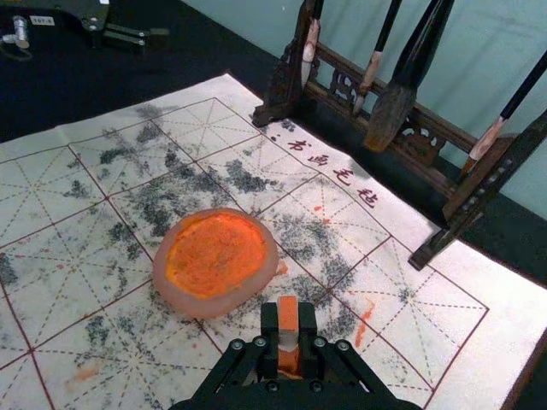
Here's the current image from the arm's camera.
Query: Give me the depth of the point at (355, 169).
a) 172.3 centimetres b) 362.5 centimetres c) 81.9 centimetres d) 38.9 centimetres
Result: d) 38.9 centimetres
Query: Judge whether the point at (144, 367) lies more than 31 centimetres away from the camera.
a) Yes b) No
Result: b) No
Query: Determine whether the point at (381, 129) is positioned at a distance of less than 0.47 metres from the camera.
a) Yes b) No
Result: a) Yes
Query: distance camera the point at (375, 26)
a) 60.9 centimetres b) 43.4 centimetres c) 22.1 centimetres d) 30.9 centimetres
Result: b) 43.4 centimetres
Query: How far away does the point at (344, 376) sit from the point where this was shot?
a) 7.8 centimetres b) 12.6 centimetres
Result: b) 12.6 centimetres
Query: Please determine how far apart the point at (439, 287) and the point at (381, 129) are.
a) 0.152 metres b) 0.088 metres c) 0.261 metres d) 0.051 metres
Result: a) 0.152 metres
